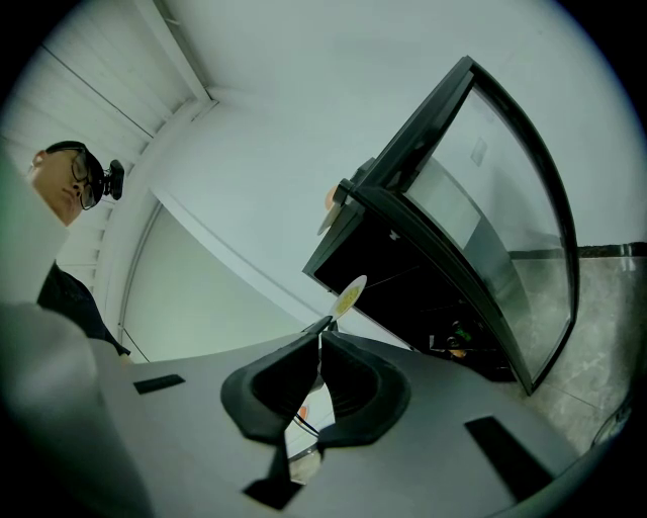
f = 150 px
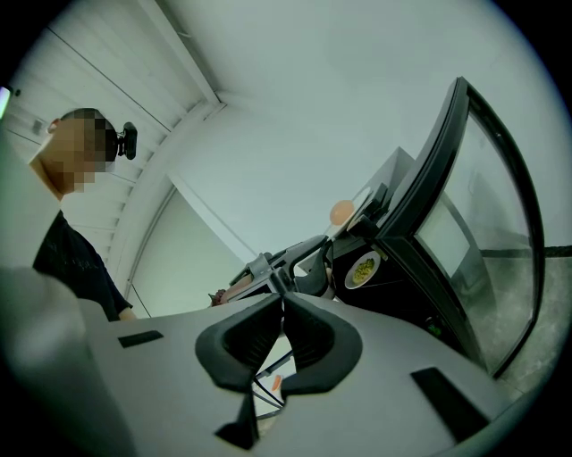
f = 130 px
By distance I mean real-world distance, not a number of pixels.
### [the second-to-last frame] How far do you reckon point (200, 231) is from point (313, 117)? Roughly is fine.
1097 mm

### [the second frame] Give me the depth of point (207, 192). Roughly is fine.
1049 mm

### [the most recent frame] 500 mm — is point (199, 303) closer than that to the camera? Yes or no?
no

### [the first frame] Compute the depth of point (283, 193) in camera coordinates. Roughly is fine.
887 mm

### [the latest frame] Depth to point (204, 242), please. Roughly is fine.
1118 mm

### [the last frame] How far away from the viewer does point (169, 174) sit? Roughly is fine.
1189 mm

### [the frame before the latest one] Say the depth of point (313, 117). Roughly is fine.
828 mm

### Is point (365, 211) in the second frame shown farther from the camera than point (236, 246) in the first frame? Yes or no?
no

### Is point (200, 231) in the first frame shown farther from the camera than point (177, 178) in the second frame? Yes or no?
no

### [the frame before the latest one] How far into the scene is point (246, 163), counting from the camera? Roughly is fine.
895 mm

